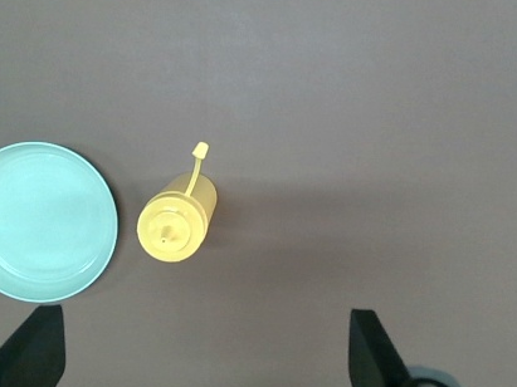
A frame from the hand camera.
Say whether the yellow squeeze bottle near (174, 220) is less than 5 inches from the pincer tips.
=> Nope.
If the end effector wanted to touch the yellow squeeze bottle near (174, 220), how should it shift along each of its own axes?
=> Left: 1.9 inches; down: 1.6 inches; forward: 10.6 inches.
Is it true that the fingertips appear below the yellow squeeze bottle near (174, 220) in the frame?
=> Yep.
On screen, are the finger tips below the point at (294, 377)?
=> Nope.
